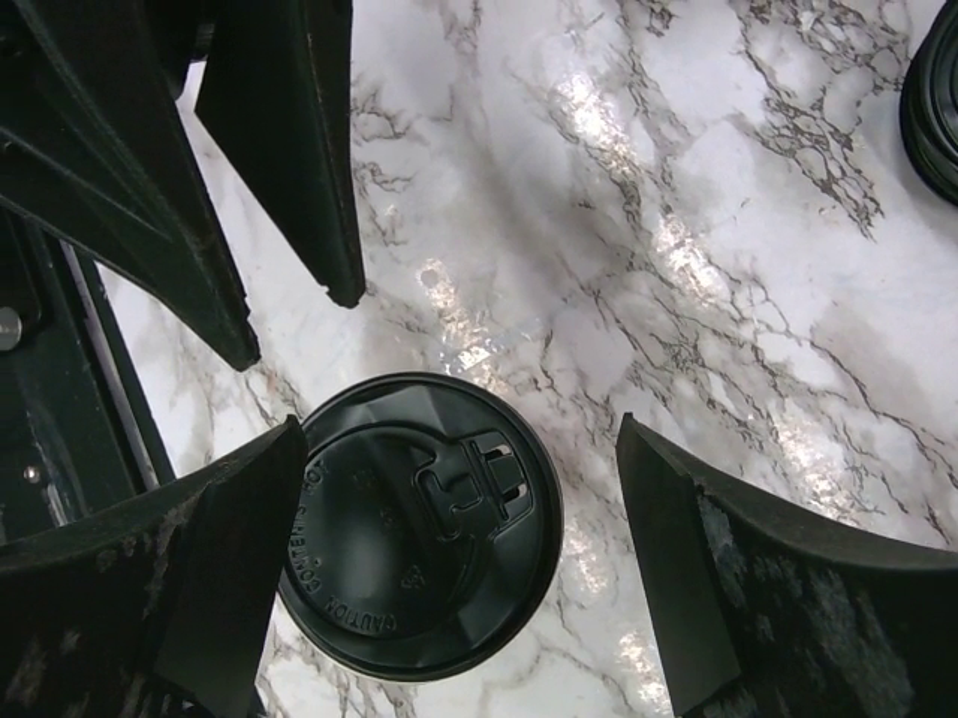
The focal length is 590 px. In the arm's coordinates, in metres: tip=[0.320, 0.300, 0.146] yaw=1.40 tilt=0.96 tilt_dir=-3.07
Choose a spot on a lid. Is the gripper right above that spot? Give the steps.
Lid: at (427, 537)
Where the gripper would land: (483, 434)
Offset right in the image ≈ -0.014 m
Offset up in the image ≈ -0.029 m
Image right, in the arm's axes = (cos(yaw), sin(yaw)) = (cos(1.40), sin(1.40)) = (0.170, 0.985)
Image up, in the arm's axes = (-sin(yaw), cos(yaw)) = (-0.985, 0.170)
Move = offset right × image right + offset up × image up = -0.014 × (0.170, 0.985) + (-0.029) × (-0.985, 0.170) = (0.026, -0.019) m
Goal = tip + move = (0.320, 0.300) + (0.026, -0.019) = (0.346, 0.281) m
Distance to move = √(0.026² + (-0.019)²) = 0.032 m
Lined up (within 0.02 m)? 0.032 ≥ 0.02, so no
